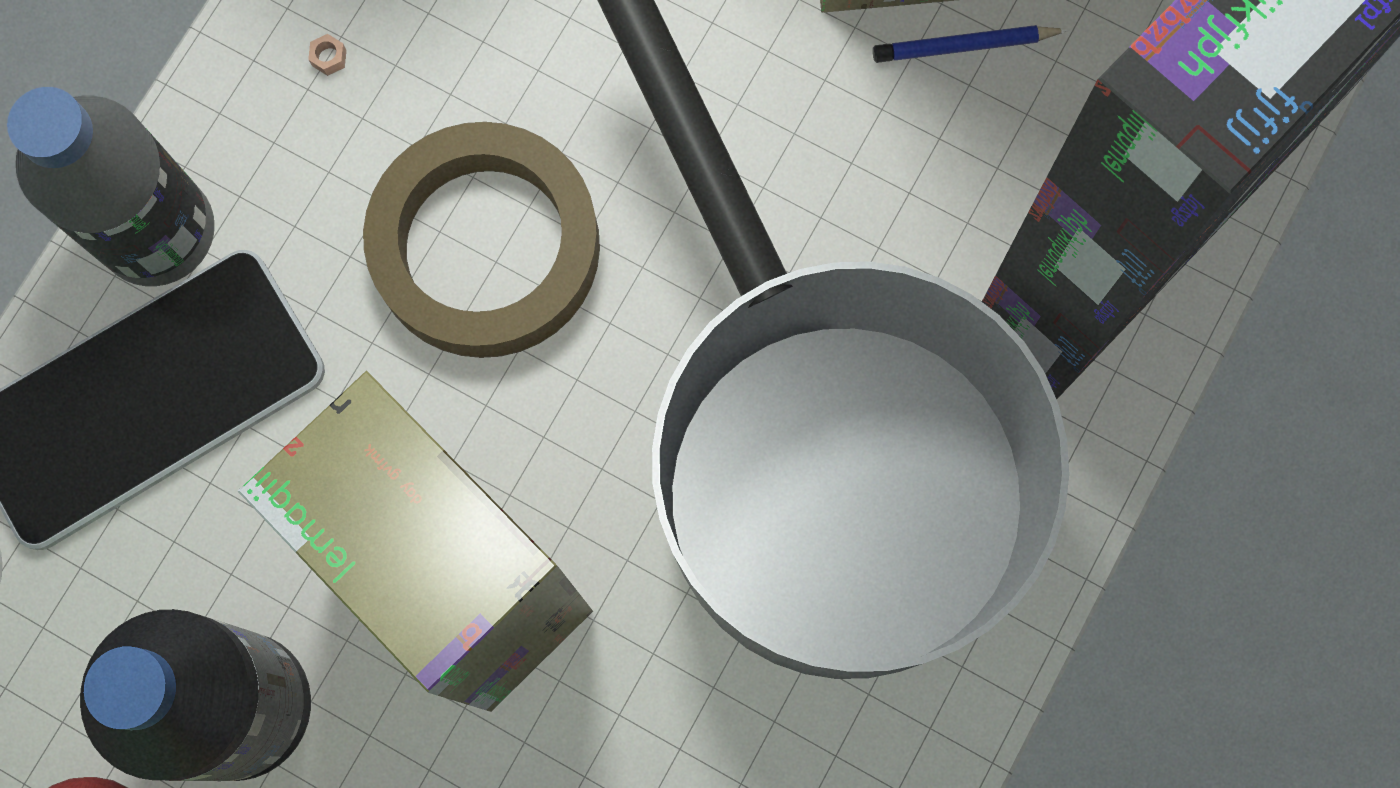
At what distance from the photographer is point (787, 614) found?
807mm

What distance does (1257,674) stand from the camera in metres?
1.670

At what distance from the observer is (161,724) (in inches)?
26.43

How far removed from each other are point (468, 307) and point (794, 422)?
6.43 inches

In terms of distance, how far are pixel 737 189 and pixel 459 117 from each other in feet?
0.597

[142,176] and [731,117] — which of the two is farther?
[731,117]

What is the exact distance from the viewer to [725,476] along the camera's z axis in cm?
82.1

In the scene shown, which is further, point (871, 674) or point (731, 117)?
point (731, 117)

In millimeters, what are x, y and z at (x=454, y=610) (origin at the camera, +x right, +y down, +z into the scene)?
(-88, 77, 639)

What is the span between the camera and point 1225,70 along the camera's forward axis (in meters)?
0.538

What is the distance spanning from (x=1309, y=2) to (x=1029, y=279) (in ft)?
0.650

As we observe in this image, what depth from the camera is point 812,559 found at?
0.812m

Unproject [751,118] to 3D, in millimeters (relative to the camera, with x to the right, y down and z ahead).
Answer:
(25, -133, 862)

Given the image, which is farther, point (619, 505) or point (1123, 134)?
point (619, 505)

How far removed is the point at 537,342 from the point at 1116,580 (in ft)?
3.268

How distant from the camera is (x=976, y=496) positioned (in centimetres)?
81.7

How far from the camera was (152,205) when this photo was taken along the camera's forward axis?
774 millimetres
